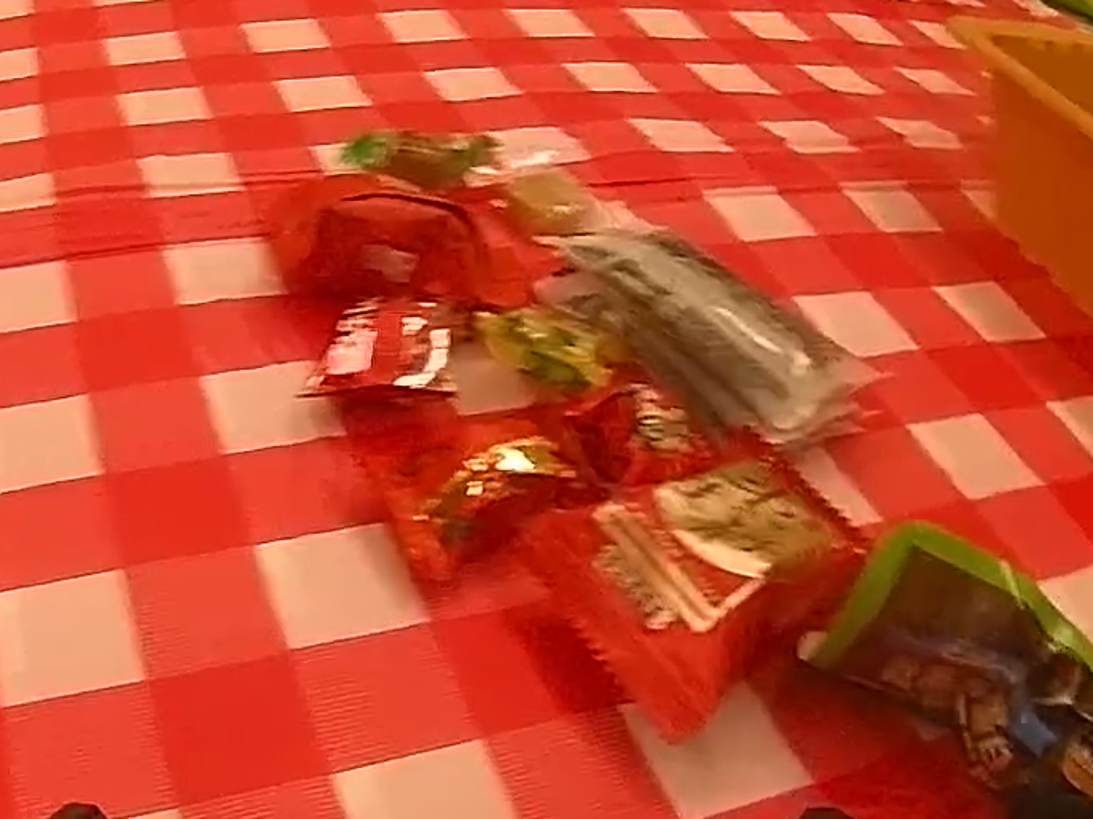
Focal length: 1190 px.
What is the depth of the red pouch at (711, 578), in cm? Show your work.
Actual span ≈ 4.0 cm
Edges: (636, 489), (773, 651)
Span in pixels = √((773 - 636)² + (651 - 489)²) = 212 px
Depth = focal length × actual span / span in pixels = 1190 × 4.0 / 212 = 22.5 cm
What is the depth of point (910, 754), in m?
0.213
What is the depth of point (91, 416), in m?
0.259
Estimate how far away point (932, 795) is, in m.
0.207
